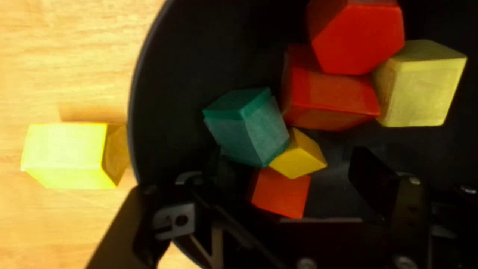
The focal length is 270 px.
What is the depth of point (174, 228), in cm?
11.4
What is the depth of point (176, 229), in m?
0.11
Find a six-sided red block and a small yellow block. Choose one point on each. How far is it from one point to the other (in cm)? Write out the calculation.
Six-sided red block: at (279, 192), depth ≈ 15.0 cm
Small yellow block: at (75, 157), depth ≈ 14.2 cm
Gap in the image plane ≈ 10.8 cm
Depth gap = 15.0 − 14.2 = 0.8 cm
Distance = √(gap in the image plane² + depth gap²) = √(10.8² + 0.8²) = 10.8 cm
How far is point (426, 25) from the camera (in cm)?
13.4
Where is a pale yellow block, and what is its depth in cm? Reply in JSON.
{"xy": [301, 160], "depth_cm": 13.7}
